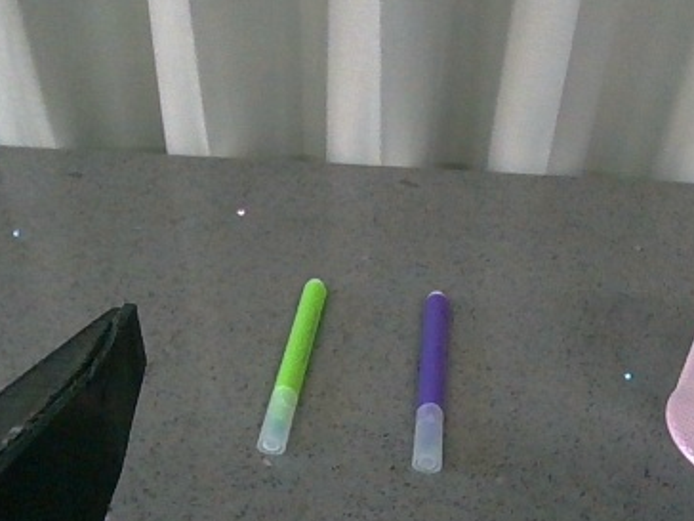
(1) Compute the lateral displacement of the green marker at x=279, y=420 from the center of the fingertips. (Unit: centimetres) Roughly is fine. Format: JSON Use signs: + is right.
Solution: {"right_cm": -6}
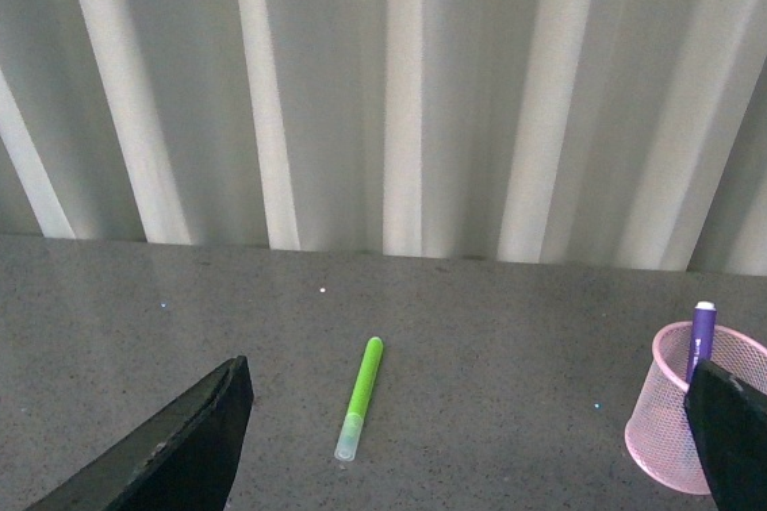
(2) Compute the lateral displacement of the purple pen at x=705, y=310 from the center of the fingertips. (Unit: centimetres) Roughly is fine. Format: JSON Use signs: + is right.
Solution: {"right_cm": 21}
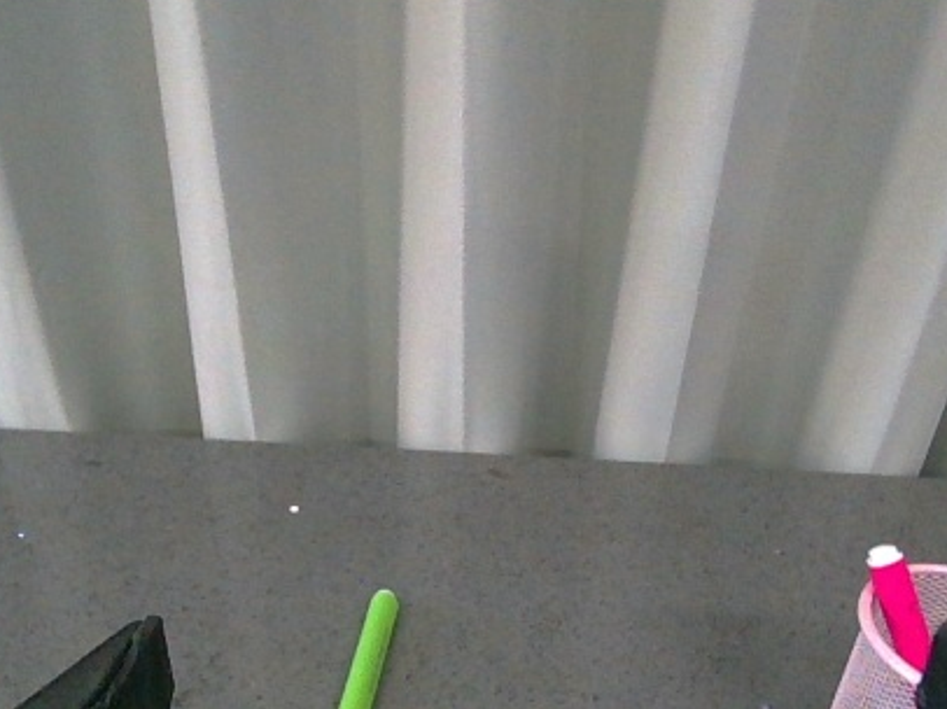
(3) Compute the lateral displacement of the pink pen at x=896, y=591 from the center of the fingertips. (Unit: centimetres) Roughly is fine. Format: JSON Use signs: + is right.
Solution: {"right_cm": 17}
